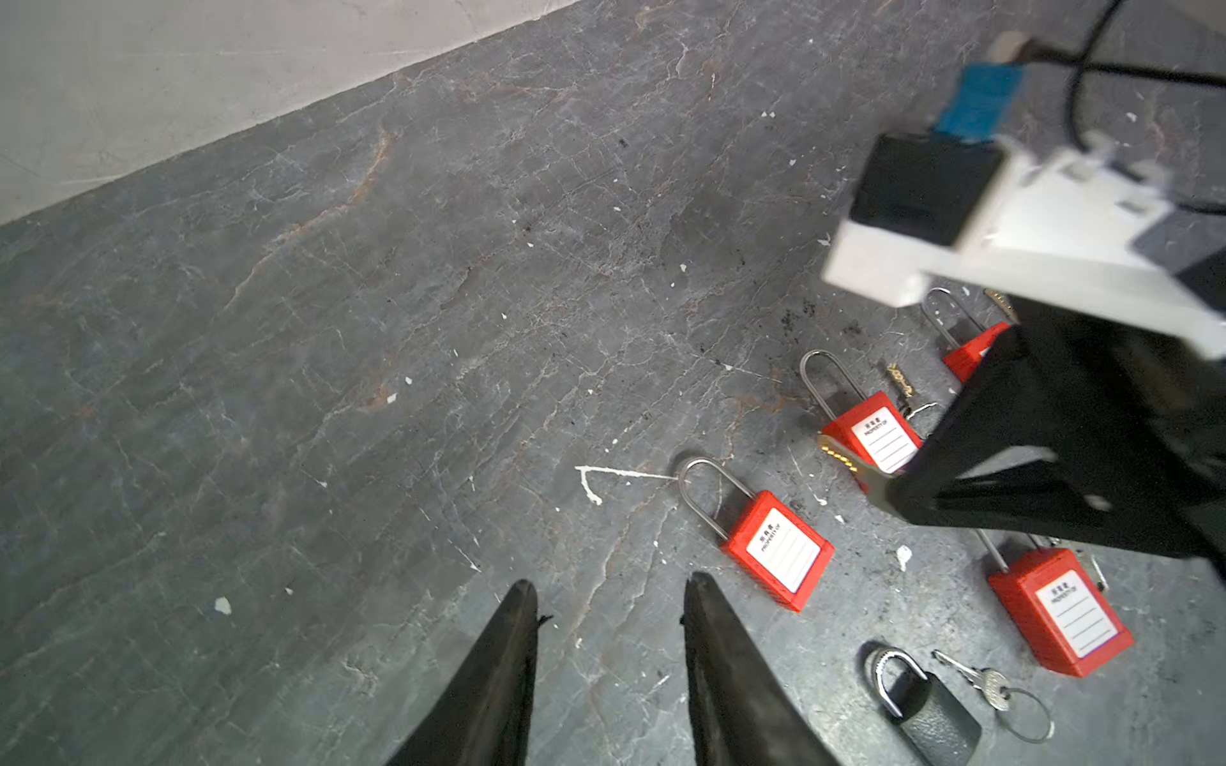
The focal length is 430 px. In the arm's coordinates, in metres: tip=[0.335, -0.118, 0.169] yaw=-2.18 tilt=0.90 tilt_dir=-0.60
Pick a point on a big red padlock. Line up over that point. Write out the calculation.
Big red padlock: pixel (1070, 626)
Going straight down, the gripper lands at: (610, 591)
Error right in the image ≈ 0.233 m
Error up in the image ≈ -0.016 m
Image right, in the arm's axes = (cos(yaw), sin(yaw)) = (cos(-2.18), sin(-2.18)) = (-0.572, -0.820)
Image up, in the arm's axes = (-sin(yaw), cos(yaw)) = (0.820, -0.572)
Move = error right × image right + error up × image up = 0.233 × (-0.572, -0.820) + (-0.016) × (0.820, -0.572) = (-0.146, -0.182) m
Target = tip + move = (0.335, -0.118) + (-0.146, -0.182) = (0.189, -0.300) m
Length of the move = √((-0.146)² + (-0.182)²) = 0.233 m
Lined up to begin with (within 0.02 m)? 0.233 ≥ 0.02, so no
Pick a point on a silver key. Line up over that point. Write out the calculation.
Silver key: pixel (985, 679)
Going straight down, the gripper lands at: (610, 591)
Error right in the image ≈ 0.197 m
Error up in the image ≈ -0.041 m
Image right, in the arm's axes = (cos(yaw), sin(yaw)) = (cos(-2.18), sin(-2.18)) = (-0.572, -0.820)
Image up, in the arm's axes = (-sin(yaw), cos(yaw)) = (0.820, -0.572)
Move = error right × image right + error up × image up = 0.197 × (-0.572, -0.820) + (-0.041) × (0.820, -0.572) = (-0.146, -0.138) m
Target = tip + move = (0.335, -0.118) + (-0.146, -0.138) = (0.189, -0.256) m
Length of the move = √((-0.146)² + (-0.138)²) = 0.201 m
Lined up to begin with (within 0.02 m)? 0.201 ≥ 0.02, so no
